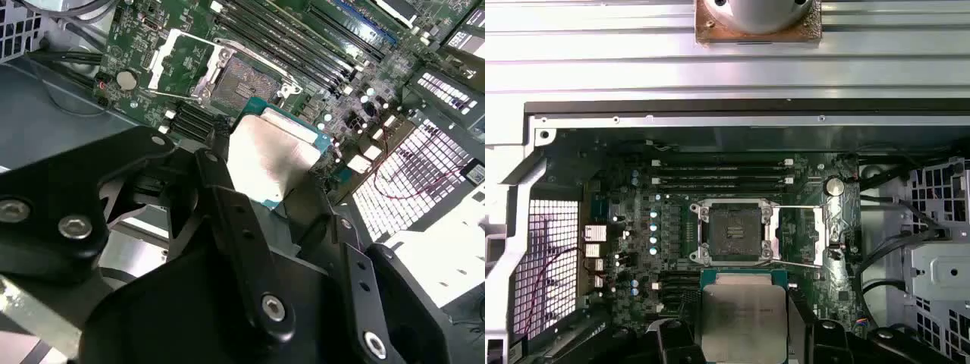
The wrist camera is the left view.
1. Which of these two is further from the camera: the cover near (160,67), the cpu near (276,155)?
My answer is the cover.
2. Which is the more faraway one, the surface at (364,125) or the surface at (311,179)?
The surface at (364,125) is the more distant one.
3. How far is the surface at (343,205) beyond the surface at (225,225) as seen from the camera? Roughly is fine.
About 0.27m further away.
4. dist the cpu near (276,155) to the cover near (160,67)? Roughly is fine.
Just about 0.17m.
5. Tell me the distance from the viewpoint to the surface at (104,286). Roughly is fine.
That's 0.06m.
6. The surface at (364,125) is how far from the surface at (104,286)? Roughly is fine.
They're about 0.32m apart.
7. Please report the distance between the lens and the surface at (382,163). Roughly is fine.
About 0.33m.
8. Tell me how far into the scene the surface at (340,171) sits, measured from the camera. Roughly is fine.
Roughly 0.37m from the viewpoint.
